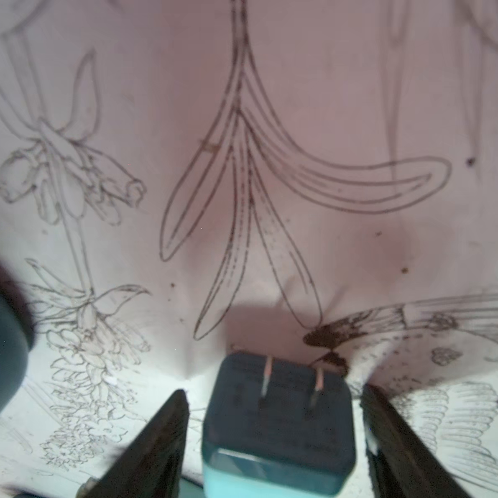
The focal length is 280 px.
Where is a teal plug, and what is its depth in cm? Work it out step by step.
Pixel: (279, 453)
Endpoints: (203, 427), (353, 427)
Size in the image = 353 - 203 = 150 px
Physical size ≈ 4.0 cm
Distance = focal length · physical size / size in the image = 280 · 4.0 / 150 = 7.5 cm
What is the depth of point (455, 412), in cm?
9.5
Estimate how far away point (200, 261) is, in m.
0.078
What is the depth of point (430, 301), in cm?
7.3
